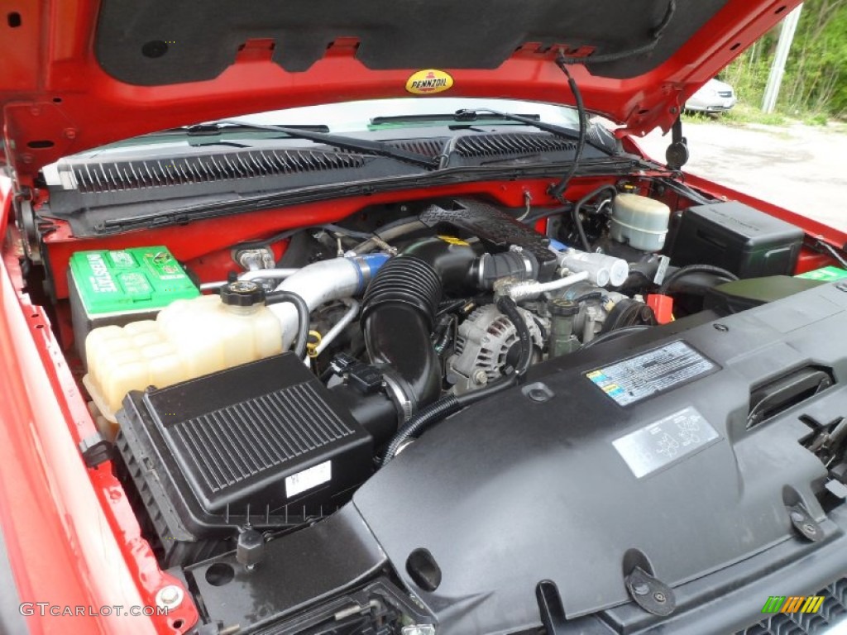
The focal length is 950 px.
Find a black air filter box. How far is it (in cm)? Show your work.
Pixel: (241, 450)
Opposite edges: (125, 460), (371, 442)
Span in pixels = √((371 - 125)² + (460 - 442)²) = 247 px
True span ≈ 33.4 cm
Distance from the camera = focal length × true span / span in pixels = 950 × 33.4 / 247 = 128.5 cm
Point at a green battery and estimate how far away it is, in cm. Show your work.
Pixel: (124, 288)
Opposite edges: (71, 302), (184, 271)
Span in pixels = √((184 - 71)² + (302 - 271)²) = 117 px
True span ≈ 19.6 cm
Distance from the camera = focal length × true span / span in pixels = 950 × 19.6 / 117 = 159.1 cm
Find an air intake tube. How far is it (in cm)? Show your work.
Pixel: (404, 330)
Opposite edges: (399, 255), (409, 415)
Span in pixels = √((409 - 399)² + (415 - 255)²) = 160 px
True span ≈ 27.3 cm
Distance from the camera = focal length × true span / span in pixels = 950 × 27.3 / 160 = 162.1 cm
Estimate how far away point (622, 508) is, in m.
1.26
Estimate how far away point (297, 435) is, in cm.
129.6
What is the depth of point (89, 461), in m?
1.23
